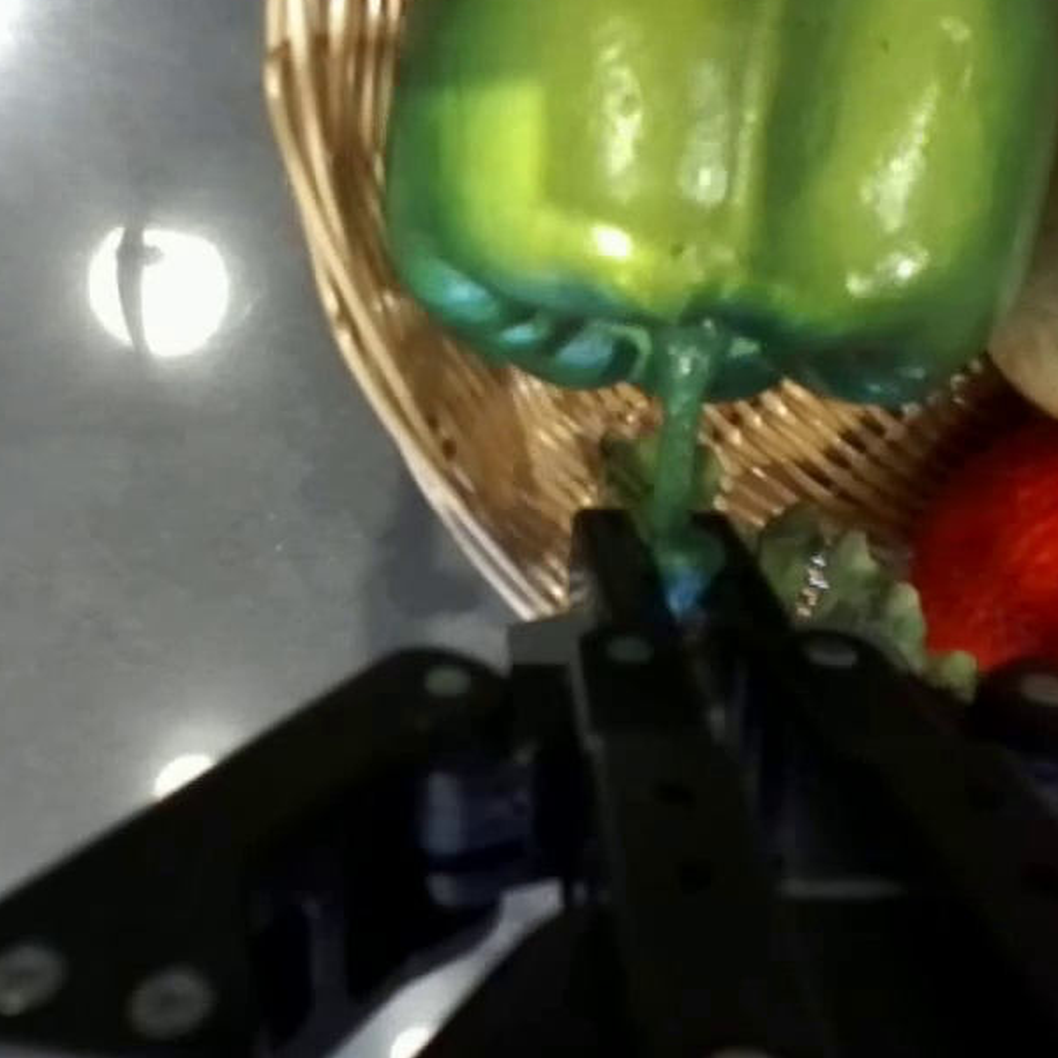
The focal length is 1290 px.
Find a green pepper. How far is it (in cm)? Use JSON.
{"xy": [737, 55], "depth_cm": 13.4}
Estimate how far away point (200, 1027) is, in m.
0.084
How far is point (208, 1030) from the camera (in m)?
0.084
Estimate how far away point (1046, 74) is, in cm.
13.9
